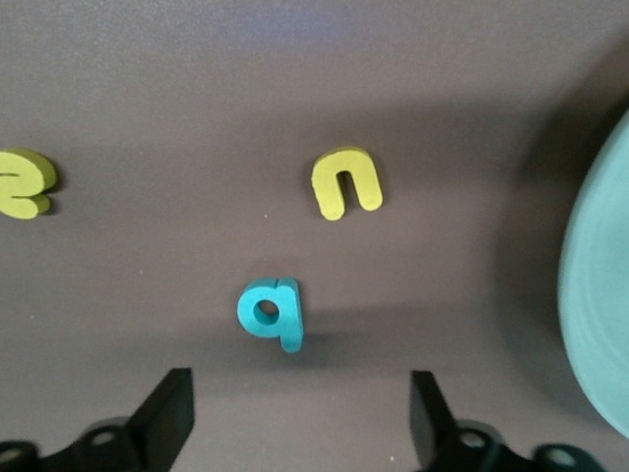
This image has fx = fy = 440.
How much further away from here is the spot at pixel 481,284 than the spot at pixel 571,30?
Approximately 3.6 centimeters
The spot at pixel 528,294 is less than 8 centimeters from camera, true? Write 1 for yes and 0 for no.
0
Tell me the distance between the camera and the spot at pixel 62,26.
Approximately 15.0 centimeters
